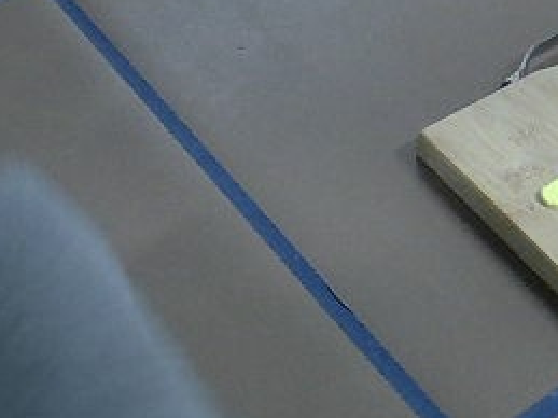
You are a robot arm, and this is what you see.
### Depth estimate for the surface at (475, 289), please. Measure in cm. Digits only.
49.0

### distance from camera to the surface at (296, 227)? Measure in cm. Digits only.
51.0

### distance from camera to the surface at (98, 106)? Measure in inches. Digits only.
22.1

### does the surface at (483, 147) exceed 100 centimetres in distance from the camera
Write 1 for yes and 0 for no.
0

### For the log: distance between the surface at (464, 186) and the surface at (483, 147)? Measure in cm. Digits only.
2.4

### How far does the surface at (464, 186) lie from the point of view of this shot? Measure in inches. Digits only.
20.2

